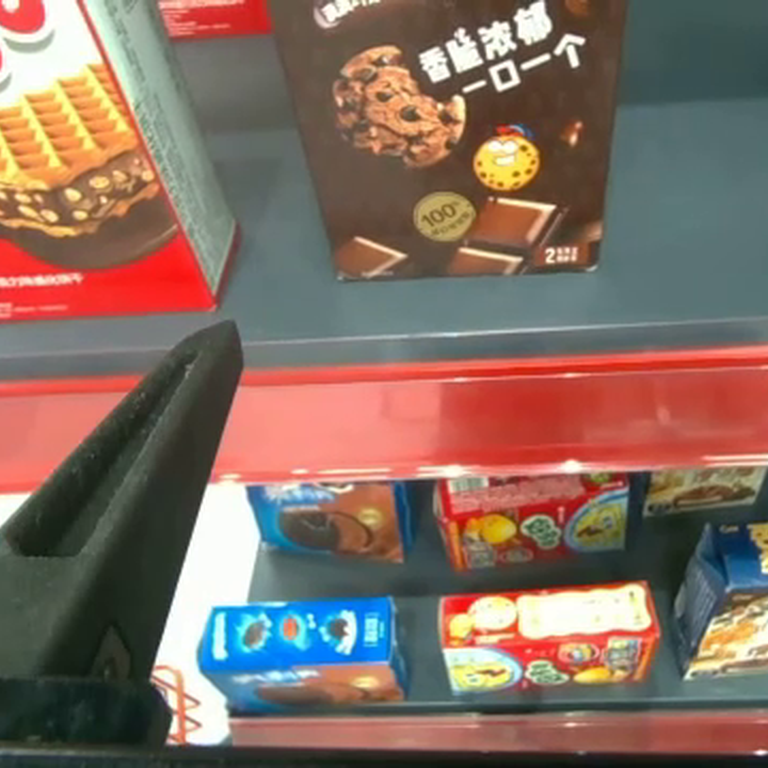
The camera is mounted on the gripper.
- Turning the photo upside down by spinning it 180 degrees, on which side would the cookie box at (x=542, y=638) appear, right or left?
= left
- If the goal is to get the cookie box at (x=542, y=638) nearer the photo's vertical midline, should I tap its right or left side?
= right
